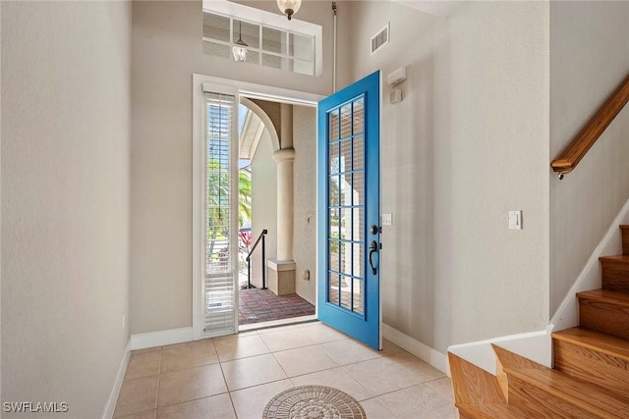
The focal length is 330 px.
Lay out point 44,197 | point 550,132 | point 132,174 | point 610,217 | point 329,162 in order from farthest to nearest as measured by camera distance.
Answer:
point 329,162 > point 132,174 > point 610,217 > point 550,132 > point 44,197

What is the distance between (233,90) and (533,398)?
10.8ft

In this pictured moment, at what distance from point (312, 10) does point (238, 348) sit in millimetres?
3594

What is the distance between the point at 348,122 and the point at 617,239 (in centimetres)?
222

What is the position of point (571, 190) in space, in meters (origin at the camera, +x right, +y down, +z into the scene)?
(1.49, -0.11, 1.90)

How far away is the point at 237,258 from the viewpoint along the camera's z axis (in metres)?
3.26

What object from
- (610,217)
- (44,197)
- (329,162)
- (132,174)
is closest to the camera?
(44,197)

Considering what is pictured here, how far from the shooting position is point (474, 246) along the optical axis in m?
2.27

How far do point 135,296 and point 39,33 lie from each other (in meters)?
2.42

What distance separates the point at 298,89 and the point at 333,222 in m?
1.51

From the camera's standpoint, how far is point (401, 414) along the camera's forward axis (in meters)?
1.99

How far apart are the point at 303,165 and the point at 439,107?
2.76 m

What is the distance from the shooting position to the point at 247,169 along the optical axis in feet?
36.1

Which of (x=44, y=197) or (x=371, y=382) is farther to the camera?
(x=371, y=382)

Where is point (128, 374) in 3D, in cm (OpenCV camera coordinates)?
(-141, 125, 248)

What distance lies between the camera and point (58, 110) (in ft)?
3.85

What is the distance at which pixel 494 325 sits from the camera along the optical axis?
2113 millimetres

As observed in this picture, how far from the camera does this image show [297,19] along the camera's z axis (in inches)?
140

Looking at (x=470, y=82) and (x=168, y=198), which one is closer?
(x=470, y=82)

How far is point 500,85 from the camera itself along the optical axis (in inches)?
81.8

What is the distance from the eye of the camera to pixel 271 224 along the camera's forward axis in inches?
253

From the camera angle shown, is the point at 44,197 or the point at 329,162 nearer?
the point at 44,197

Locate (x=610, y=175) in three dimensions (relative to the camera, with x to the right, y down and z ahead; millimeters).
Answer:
(1896, -220, 2092)
